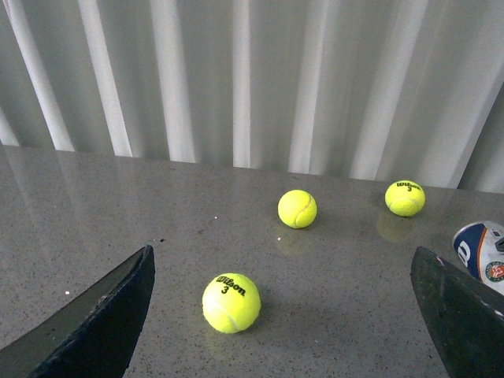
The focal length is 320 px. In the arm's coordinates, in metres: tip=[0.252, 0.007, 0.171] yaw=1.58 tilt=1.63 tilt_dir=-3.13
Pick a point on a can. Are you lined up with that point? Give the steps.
Can: at (484, 253)
Spot straight below the gripper: below the image
Offset right in the image: about 0.302 m
Offset up in the image: about 0.247 m
Image right, in the arm's axes = (cos(yaw), sin(yaw)) = (cos(1.58), sin(1.58)) = (-0.009, 1.000)
Image up, in the arm's axes = (-sin(yaw), cos(yaw)) = (-1.000, -0.009)
Move = offset right * image right + offset up * image up = 0.302 * (-0.009, 1.000) + 0.247 * (-1.000, -0.009) = (-0.250, 0.300) m
New position = tip + move = (0.252, 0.007) + (-0.250, 0.300) = (0.002, 0.307) m
Length of the move = sqrt((-0.250)^2 + 0.300^2) = 0.391 m
Lined up (within 0.02 m)? 0.391 >= 0.02, so no
